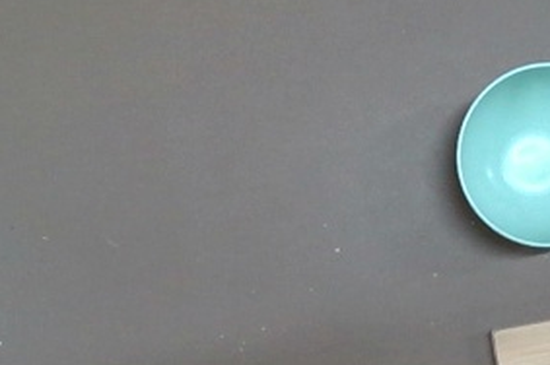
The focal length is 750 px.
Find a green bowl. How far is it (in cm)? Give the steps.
Location: (549, 152)
Endpoints: (548, 63), (548, 247)
Size in pixels = 247 - 63 = 184 px
Real size: about 13.6 cm
Distance from the camera = focal length * real size / size in pixels = 750 * 13.6 / 184 = 55.4 cm
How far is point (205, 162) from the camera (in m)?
0.60
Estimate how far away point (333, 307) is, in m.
0.60
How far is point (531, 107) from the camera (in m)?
0.57
